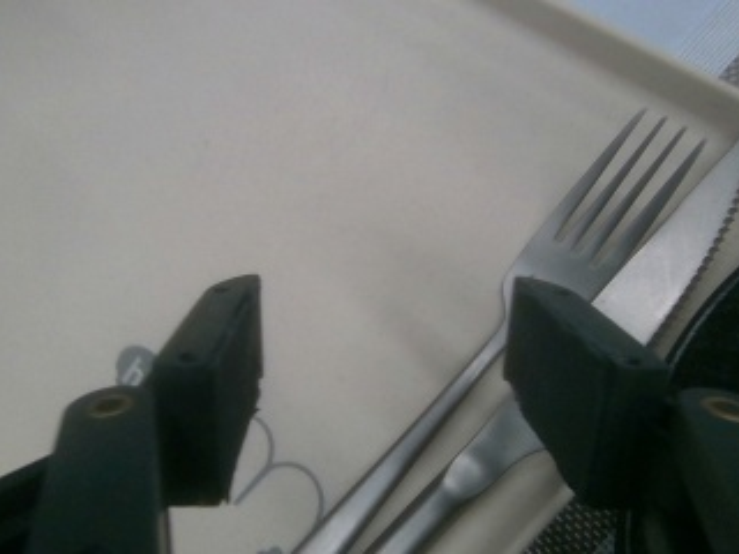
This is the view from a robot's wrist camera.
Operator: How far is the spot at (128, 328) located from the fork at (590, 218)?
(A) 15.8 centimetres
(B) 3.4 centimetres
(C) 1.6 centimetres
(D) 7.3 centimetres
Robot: A
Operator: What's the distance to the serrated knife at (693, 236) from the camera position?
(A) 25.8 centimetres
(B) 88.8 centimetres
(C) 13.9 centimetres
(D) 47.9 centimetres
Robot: C
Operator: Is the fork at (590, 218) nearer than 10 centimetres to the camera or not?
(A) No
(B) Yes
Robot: A
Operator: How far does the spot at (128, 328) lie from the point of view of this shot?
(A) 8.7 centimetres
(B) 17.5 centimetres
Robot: B
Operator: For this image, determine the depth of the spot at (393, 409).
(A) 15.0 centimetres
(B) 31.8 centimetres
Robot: A
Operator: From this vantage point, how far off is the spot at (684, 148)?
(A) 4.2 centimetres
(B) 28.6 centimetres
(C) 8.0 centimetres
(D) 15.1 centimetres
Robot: D
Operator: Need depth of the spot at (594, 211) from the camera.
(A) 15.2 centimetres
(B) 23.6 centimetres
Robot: A
